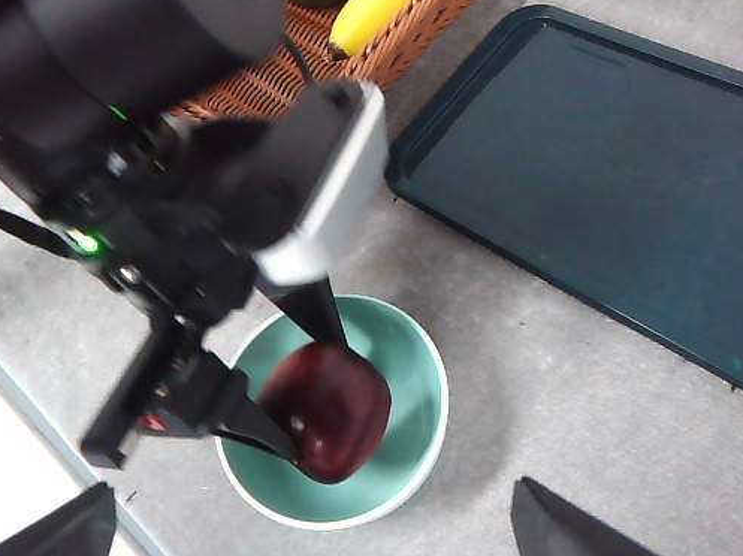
[request] If I want the fingers aimed exactly at the basket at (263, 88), how do I shift them without going forward? (Unit: metres)
[reply] 0.037 to the left, then 0.065 up
[request] Could you tell me how far to the left or right the teal bowl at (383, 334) is from the fingers? (Unit: metres)
[reply] 0.036 to the right
[request] depth from camera for the teal bowl
(Unit: metres) Leave out the unit.
[reply] 0.356
[request] how far is the basket in front of gripper along the direction its pointing
(Unit: metres) Leave out the unit.
[reply] 0.425
